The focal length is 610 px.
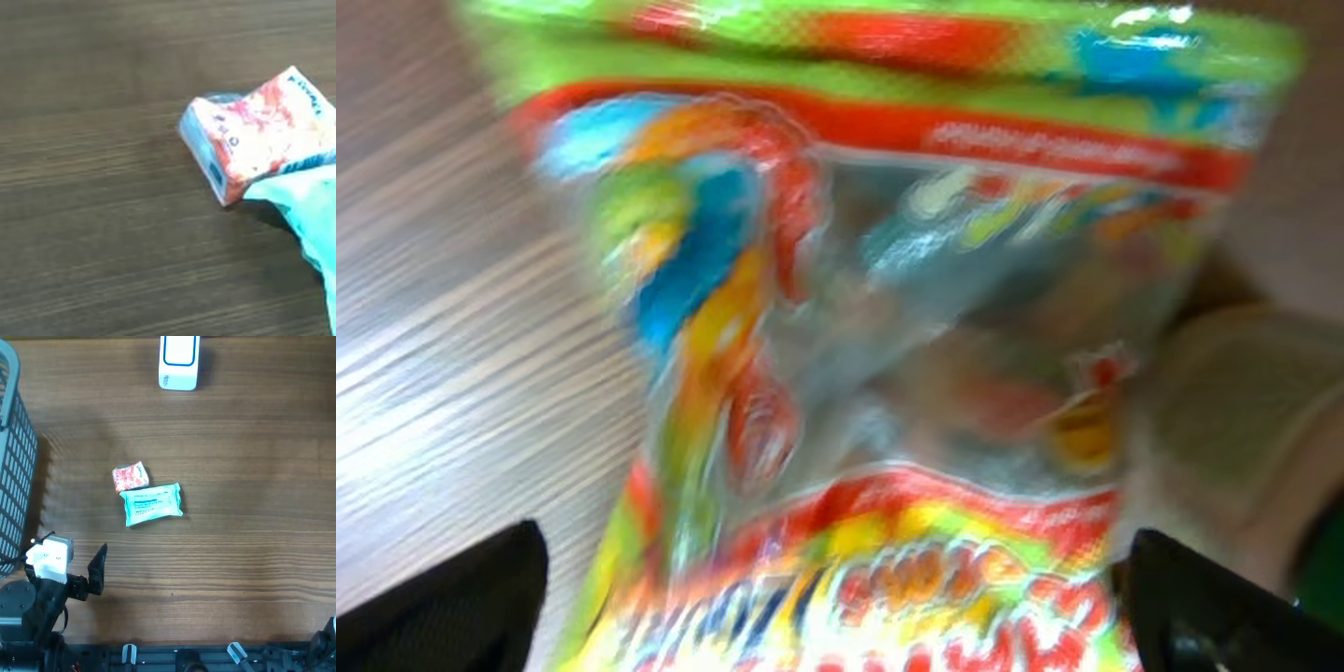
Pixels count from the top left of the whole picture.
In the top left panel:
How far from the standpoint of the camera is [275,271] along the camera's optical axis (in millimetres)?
267

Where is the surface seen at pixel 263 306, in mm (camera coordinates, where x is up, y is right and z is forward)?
(-59, 41, 254)

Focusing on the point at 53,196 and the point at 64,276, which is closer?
the point at 64,276

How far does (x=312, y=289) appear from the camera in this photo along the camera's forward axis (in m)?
0.260

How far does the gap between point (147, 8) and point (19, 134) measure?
13.6 centimetres

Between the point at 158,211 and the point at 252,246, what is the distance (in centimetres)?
4.7

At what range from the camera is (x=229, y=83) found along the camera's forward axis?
35.5 centimetres

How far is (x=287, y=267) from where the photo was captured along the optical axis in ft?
0.878

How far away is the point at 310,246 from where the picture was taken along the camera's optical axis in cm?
24.6

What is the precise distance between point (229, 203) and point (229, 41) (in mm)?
136

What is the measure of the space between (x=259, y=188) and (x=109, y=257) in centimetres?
7.3

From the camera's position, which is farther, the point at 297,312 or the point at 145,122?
the point at 145,122

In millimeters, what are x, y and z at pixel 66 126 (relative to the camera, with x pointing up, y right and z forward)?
(21, -52, 327)

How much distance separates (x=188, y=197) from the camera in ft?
0.966

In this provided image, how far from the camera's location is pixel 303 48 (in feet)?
1.248

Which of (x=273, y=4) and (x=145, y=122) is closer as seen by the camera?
(x=145, y=122)

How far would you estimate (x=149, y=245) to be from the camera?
27.6cm
